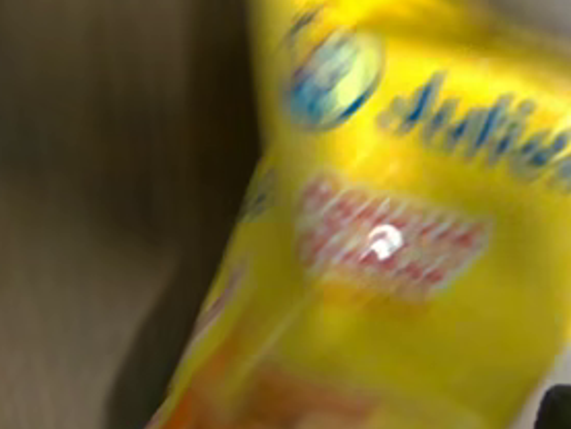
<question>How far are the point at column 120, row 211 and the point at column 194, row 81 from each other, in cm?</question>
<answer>I'd say 2.9 cm.</answer>
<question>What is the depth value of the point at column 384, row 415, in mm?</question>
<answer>Estimated at 93 mm.</answer>
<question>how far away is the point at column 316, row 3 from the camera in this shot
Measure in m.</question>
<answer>It's about 0.079 m away.</answer>
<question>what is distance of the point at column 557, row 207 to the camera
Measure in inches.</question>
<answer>The depth is 3.2 in.</answer>
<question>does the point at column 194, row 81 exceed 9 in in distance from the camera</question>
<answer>No</answer>
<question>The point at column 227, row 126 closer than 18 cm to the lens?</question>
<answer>Yes</answer>
